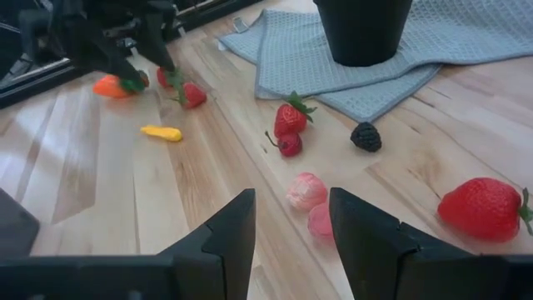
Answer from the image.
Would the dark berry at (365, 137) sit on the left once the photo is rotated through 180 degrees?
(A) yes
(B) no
A
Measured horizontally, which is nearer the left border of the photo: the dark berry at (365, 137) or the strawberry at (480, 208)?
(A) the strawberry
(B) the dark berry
B
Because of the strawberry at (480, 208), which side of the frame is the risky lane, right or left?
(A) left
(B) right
B
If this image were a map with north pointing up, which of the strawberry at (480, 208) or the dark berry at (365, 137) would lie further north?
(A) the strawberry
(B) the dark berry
B
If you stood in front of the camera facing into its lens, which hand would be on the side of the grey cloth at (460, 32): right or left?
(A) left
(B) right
A
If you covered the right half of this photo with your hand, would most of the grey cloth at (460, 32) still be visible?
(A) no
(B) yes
A
